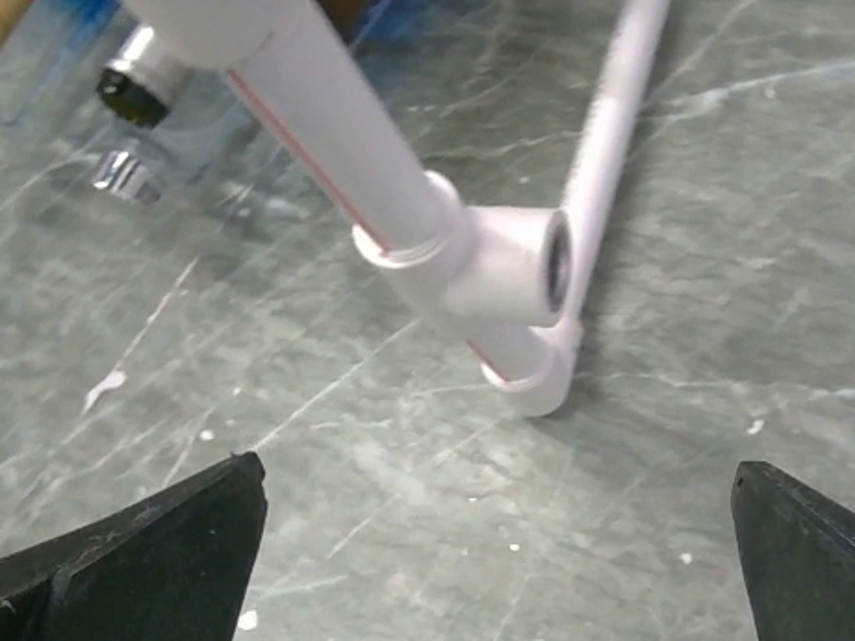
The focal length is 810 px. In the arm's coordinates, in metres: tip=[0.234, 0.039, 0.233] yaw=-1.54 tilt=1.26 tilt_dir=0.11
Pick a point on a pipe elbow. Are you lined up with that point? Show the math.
Pipe elbow: pixel (484, 271)
Going straight down, the gripper lands at: (646, 605)
Offset right in the image ~ -0.024 m
Offset up in the image ~ 0.082 m
Image right, in the arm's axes = (cos(yaw), sin(yaw)) = (cos(-1.54), sin(-1.54)) = (0.031, -1.000)
Image up, in the arm's axes = (-sin(yaw), cos(yaw)) = (1.000, 0.031)
Move = offset right * image right + offset up * image up = -0.024 * (0.031, -1.000) + 0.082 * (1.000, 0.031) = (0.081, 0.027) m
Target = tip + move = (0.234, 0.039) + (0.081, 0.027) = (0.315, 0.066) m
Length of the move = sqrt(0.081**2 + 0.027**2) = 0.085 m
Lined up (within 0.02 m)? 0.085 >= 0.02, so no
